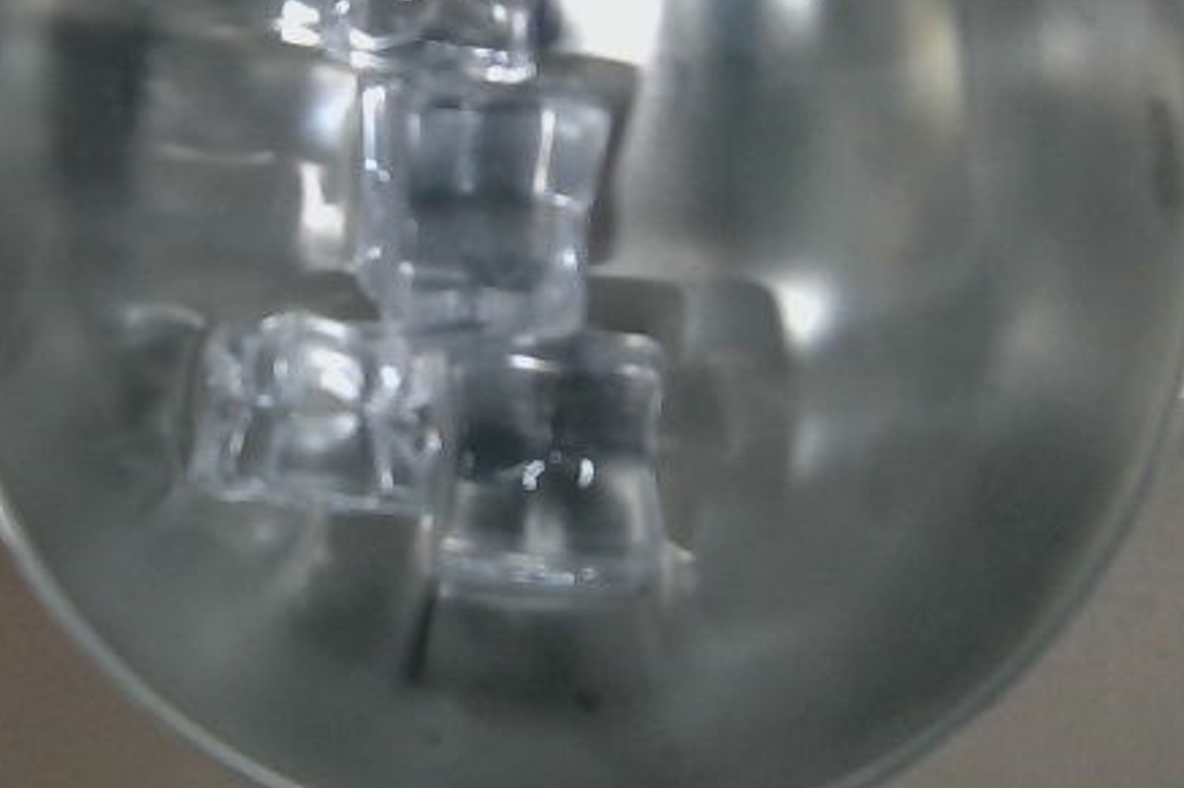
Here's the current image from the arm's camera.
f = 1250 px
If every pixel's y were replaced by height minus y, which side would the ice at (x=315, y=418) land on, left or right?
=> left
Of left or right, which half of the picture contains the ice?
=> left
